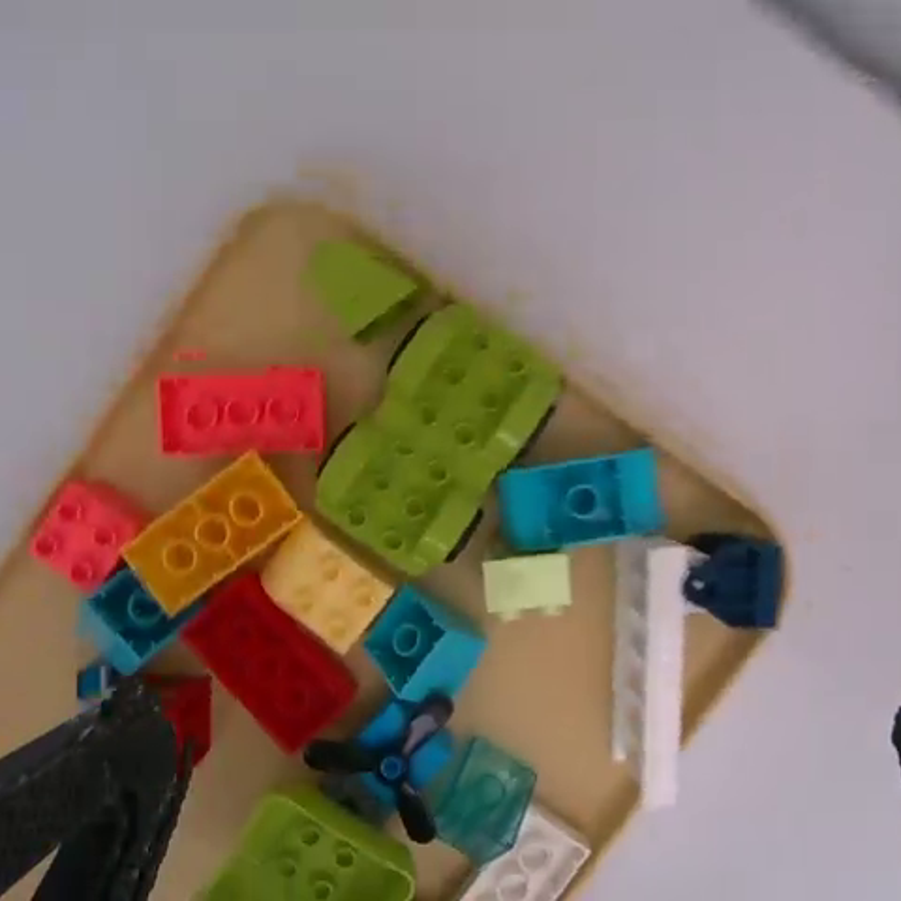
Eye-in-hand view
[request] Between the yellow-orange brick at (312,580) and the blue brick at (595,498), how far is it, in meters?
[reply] 0.114 m
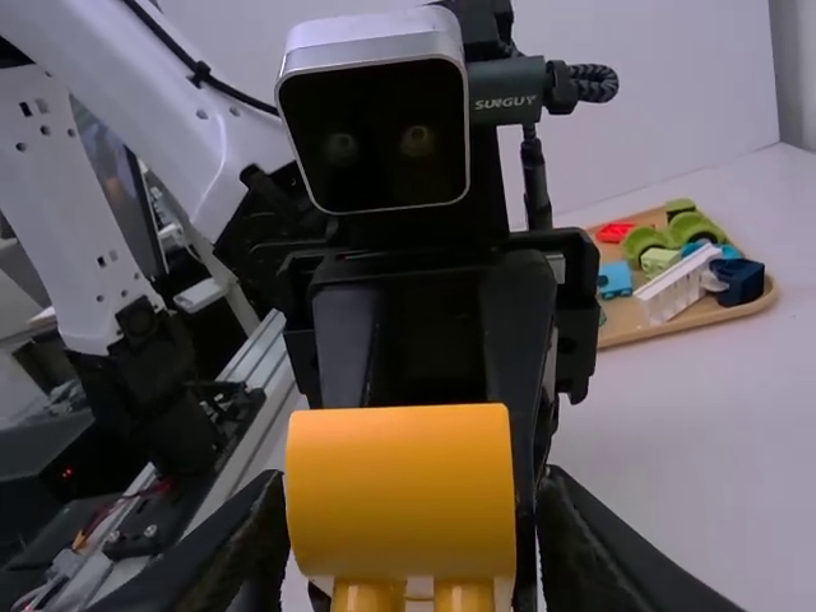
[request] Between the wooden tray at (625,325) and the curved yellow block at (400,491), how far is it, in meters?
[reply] 0.438 m
